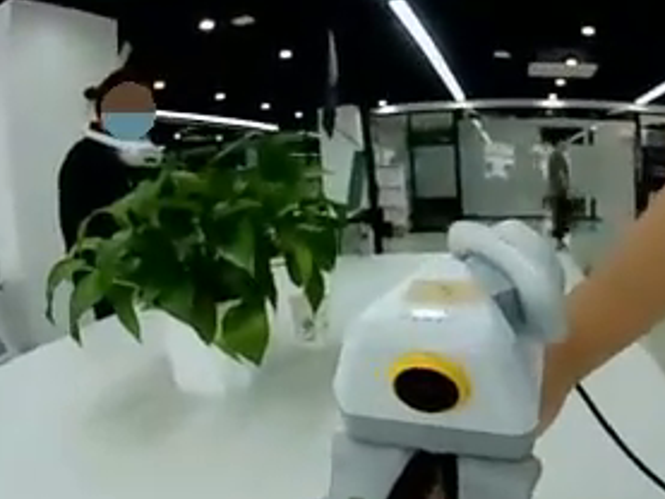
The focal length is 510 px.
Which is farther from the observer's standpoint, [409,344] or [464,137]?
[464,137]

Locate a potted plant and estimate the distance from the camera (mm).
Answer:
[202, 245], 551 mm

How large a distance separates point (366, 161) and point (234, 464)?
1.676 meters

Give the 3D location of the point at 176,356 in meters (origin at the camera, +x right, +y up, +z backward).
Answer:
(-0.216, -0.141, -0.663)

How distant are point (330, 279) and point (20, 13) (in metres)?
2.893

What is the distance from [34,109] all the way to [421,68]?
13.501 feet

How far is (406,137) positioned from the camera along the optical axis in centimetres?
576.1

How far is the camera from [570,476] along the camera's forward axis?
38.6 centimetres

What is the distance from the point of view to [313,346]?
0.823 metres

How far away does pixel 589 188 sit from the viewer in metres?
5.348

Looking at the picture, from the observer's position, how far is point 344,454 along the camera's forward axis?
0.198 meters

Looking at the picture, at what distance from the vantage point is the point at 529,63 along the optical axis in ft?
17.396

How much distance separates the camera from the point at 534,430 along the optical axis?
0.164 metres

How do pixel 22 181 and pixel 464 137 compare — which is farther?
pixel 464 137

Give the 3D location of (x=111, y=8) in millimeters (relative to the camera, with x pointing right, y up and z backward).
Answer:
(-1702, 1962, -3397)

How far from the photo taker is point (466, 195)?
5.669 m

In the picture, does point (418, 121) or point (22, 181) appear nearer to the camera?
point (22, 181)

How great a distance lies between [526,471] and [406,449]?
0.050 meters
